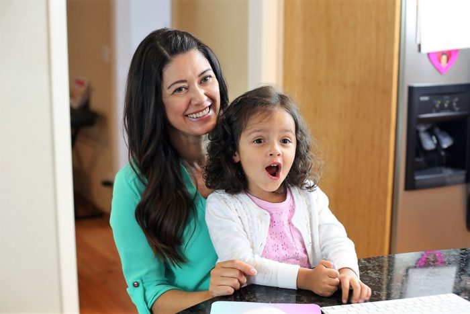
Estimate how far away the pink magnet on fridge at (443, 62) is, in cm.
251.4
